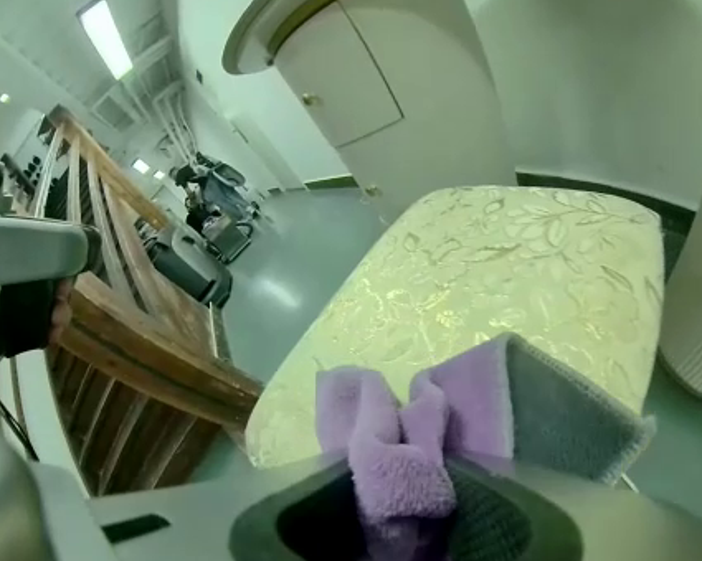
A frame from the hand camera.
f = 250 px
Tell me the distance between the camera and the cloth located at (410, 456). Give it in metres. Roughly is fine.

Its depth is about 0.07 m.

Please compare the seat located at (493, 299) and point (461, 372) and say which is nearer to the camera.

Point (461, 372), by the look of it.

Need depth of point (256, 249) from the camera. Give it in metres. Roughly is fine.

I'd say 2.36 m.

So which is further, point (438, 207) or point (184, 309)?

The farther one is point (184, 309).

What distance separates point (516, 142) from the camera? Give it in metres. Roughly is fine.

0.70 m or so.

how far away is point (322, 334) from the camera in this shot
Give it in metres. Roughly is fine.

0.21 m or so.

